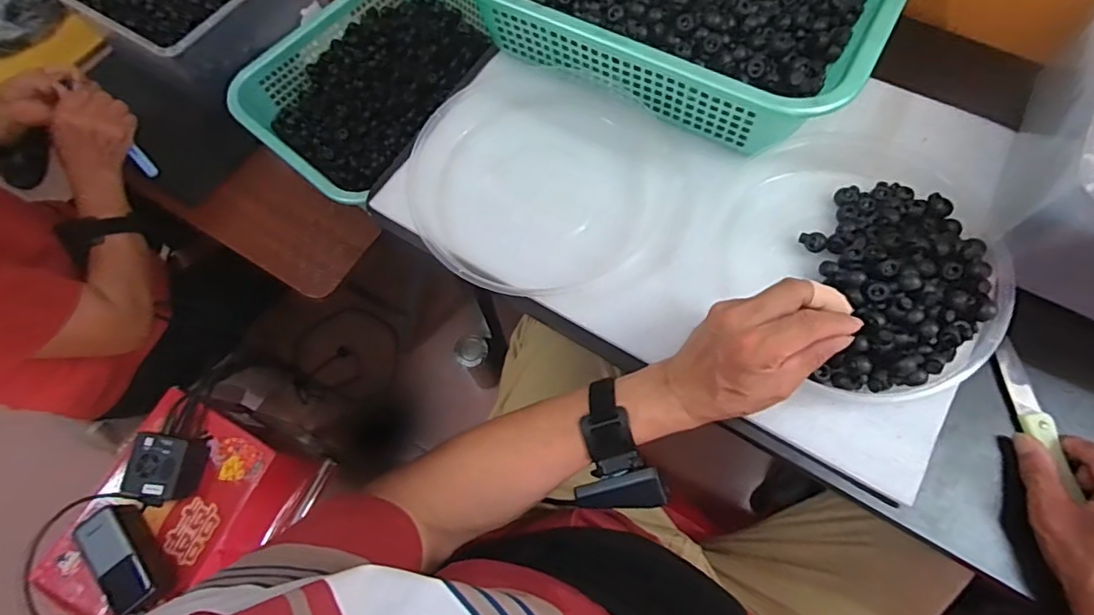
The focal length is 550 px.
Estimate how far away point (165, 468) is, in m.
0.686
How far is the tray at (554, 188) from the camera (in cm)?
51.4
